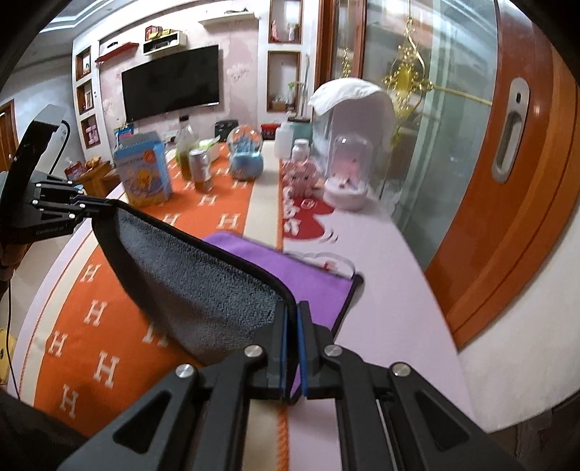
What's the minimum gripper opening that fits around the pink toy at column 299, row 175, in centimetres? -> 9 centimetres
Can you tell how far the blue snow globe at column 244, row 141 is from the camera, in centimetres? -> 55 centimetres
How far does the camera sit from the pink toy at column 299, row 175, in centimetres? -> 51 centimetres
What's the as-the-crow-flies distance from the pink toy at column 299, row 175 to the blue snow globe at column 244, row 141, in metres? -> 0.19 metres
